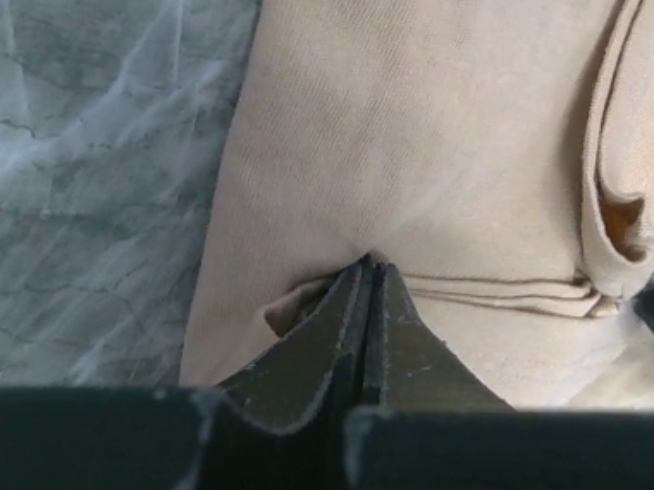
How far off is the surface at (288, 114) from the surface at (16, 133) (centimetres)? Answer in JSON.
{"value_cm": 4}
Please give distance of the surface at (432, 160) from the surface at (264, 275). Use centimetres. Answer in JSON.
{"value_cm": 4}
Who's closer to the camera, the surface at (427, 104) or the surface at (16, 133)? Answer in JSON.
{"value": "surface at (16, 133)"}
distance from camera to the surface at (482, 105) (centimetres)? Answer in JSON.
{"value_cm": 14}
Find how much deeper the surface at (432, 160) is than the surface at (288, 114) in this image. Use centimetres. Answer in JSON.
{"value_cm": 2}
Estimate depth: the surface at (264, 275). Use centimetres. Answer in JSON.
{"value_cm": 14}
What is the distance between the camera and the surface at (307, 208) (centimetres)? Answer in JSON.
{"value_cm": 13}
